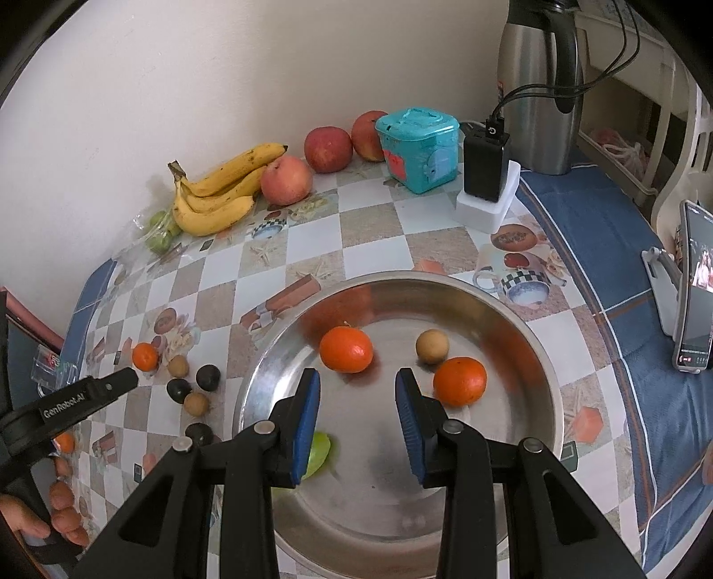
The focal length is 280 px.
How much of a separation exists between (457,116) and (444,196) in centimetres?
23.0

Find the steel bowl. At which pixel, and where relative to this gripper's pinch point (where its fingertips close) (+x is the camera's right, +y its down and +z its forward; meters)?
(542, 401), offset (0.123, 0.027, 0.014)

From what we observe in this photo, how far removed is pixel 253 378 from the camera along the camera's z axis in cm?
20.1

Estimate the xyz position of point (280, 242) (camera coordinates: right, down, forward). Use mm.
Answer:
(-91, -78, 318)

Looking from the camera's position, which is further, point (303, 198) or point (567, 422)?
point (303, 198)

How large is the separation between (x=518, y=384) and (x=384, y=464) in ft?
0.37

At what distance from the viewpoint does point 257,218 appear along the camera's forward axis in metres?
0.36

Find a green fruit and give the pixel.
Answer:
[317,450]

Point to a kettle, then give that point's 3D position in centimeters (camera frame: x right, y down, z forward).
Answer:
(529, 128), at (23.5, -24.1, 25.4)

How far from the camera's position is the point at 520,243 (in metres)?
0.24

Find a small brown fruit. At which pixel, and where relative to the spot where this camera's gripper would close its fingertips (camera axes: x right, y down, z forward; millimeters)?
(431,346), offset (55, -7, 63)

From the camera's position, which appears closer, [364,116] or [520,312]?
[520,312]

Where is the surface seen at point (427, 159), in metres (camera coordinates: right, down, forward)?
(0.079, -0.160, 0.261)

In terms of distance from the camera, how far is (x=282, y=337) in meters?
0.22

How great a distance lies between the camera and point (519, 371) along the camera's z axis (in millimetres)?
166

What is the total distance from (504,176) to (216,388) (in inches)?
13.80

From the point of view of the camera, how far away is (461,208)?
0.25 meters

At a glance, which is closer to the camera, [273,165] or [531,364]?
[531,364]

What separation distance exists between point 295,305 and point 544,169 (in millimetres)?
376

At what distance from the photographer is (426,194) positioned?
0.989 feet

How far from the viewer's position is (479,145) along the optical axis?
190 mm
